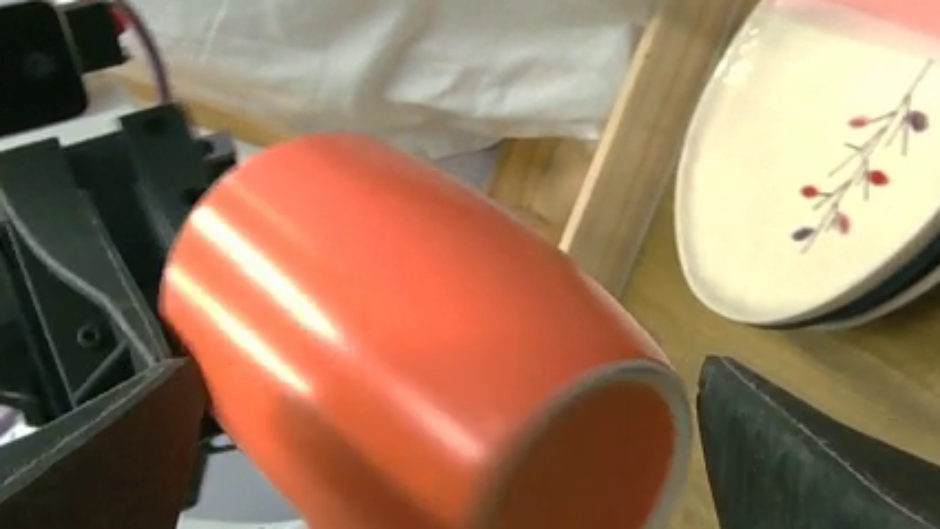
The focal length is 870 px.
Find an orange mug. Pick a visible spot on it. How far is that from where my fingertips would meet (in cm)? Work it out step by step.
Where the fingertips would meet: pixel (445, 378), depth: about 14.9 cm
Orange mug: pixel (472, 426), depth: about 13.5 cm
Forward = object depth - fingertip depth = 13.5 - 14.9 = -1.4 cm
Right of the fingertips: about 0.5 cm
Down from the fingertips: about 0.5 cm
Straight-line distance = sqrt(forward^2 + right^2 + down^2) = sqrt((-1.4)^2 + 0.5^2 + 0.5^2) = 1.6 cm
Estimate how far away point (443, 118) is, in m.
0.651
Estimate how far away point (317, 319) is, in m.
0.158
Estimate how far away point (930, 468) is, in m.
0.094
